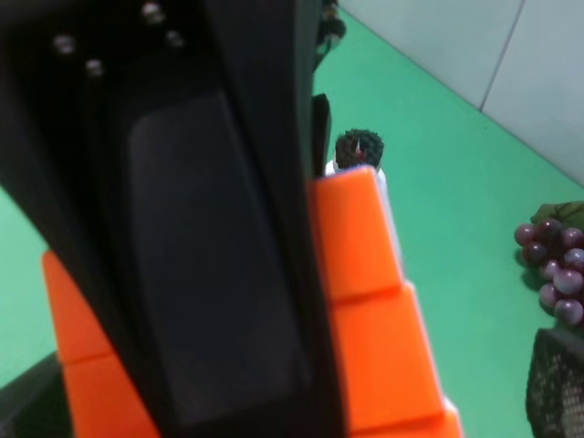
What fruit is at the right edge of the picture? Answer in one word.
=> Grapes
The point at pixel (357, 146) from the spot at pixel (36, 234), distance? I need it in metres.
=> about 0.253 meters
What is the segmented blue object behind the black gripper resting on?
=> The segmented object behind the gripper is orange, not blue, and it appears over a green surface.
Need depth of the spot at pixel (549, 279) from the camera. I need it in metres.
=> about 0.380 meters
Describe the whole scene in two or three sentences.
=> A black gripper fills much of the left side of the view, in front of a bright orange object with a segmented surface. Behind it is a green surface with a bunch of fruit on the right and a small dark-topped object partly hidden near the middle. A pale, white-grey panelled surface crosses the upper right corner.
